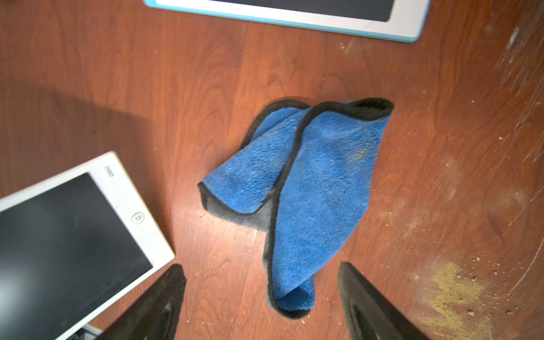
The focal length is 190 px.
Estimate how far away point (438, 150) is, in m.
0.197
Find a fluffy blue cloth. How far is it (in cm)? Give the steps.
Pixel: (291, 188)
Edge pixels: (236, 153), (359, 220)
Size in pixels = sqrt((359 - 236)^2 + (220 - 153)^2) = 140 px
Real size ≈ 13.5 cm
Depth = focal length * real size / size in pixels = 190 * 13.5 / 140 = 18.3 cm
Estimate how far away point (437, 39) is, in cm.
18.0
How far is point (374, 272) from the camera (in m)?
0.230
